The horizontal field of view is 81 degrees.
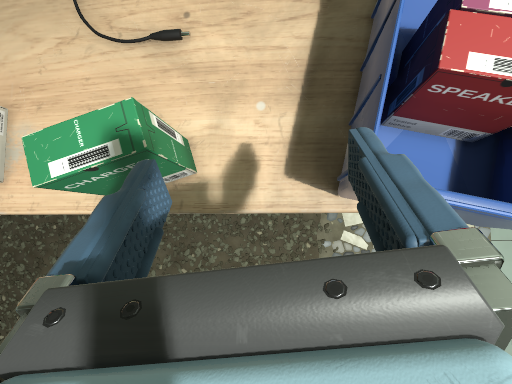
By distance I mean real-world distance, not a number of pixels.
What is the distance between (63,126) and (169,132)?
8.3 cm

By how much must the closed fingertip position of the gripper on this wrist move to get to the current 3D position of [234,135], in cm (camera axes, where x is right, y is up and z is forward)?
(-2.2, 5.0, 17.4)

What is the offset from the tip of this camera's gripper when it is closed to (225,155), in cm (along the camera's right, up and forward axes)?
(-3.2, 2.8, 17.3)

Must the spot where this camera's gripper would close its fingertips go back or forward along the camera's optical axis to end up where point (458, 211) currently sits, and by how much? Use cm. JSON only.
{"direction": "forward", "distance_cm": 5.2}

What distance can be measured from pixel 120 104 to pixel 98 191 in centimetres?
10.3

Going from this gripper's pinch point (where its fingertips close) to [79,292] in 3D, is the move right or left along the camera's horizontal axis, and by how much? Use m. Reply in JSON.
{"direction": "left", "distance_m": 0.040}

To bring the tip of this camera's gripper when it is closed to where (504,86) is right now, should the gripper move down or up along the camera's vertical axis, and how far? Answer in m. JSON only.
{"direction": "up", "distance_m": 0.056}

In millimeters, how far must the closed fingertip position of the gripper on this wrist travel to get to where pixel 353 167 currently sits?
49

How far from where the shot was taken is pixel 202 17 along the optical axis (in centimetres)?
34.3

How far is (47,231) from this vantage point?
1.290 m

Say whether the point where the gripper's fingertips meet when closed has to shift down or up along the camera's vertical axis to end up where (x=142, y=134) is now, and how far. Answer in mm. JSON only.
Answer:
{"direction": "up", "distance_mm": 28}

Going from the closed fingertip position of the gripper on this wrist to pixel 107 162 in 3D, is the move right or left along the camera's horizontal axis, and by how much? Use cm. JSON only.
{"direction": "left", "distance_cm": 10.5}

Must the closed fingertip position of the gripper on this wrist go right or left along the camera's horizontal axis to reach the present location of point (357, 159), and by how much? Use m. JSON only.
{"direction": "right", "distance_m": 0.045}

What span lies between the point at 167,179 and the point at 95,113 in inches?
4.34

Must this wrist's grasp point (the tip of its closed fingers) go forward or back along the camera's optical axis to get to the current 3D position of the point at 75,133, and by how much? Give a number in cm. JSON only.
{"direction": "forward", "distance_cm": 6.3}

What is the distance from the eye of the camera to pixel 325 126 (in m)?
0.317

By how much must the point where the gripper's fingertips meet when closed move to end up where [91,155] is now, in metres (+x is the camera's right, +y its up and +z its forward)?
(-0.116, 0.014, 0.060)

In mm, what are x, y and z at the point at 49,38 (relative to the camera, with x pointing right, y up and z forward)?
(-250, 186, 362)

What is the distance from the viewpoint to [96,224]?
0.109m

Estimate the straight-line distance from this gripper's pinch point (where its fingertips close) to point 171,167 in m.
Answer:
0.144
